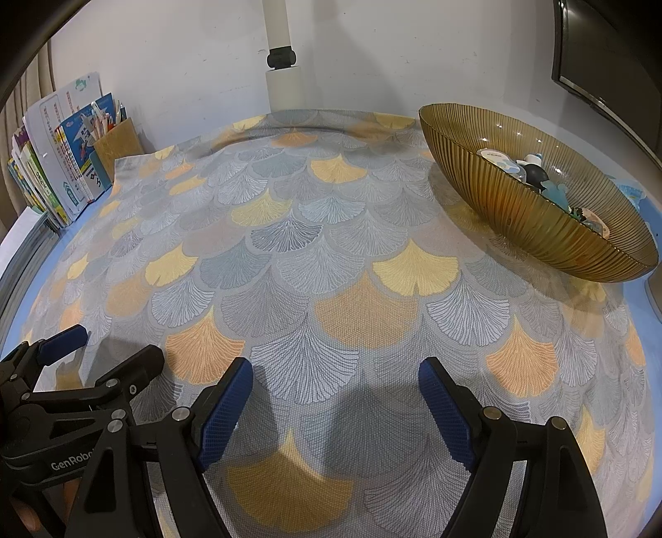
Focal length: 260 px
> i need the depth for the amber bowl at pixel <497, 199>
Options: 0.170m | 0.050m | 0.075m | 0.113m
0.113m
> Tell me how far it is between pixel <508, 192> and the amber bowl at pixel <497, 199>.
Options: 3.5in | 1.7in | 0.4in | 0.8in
0.4in
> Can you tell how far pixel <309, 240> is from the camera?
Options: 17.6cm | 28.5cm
17.6cm
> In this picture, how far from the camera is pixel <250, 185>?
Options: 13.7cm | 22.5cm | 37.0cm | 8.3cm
22.5cm
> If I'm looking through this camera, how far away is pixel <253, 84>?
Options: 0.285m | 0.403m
0.285m
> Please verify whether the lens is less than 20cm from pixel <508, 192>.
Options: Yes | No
Yes
